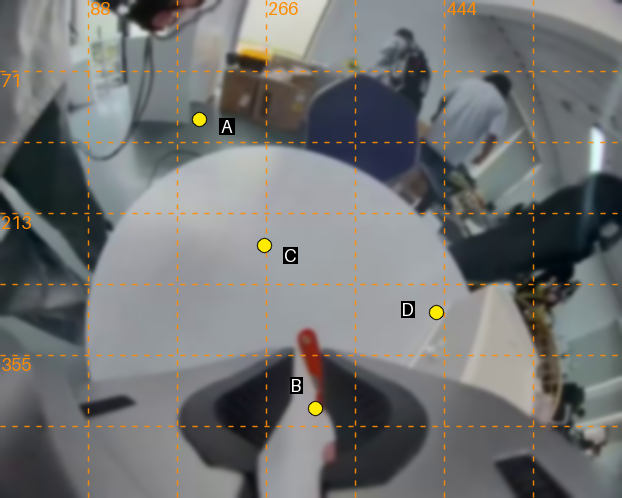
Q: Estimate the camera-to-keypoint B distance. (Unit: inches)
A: 4.0
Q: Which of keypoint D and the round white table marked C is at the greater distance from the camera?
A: keypoint D
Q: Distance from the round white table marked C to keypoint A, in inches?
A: 84.3
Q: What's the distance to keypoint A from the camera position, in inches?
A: 58.2
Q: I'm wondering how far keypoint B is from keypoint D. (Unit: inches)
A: 7.6
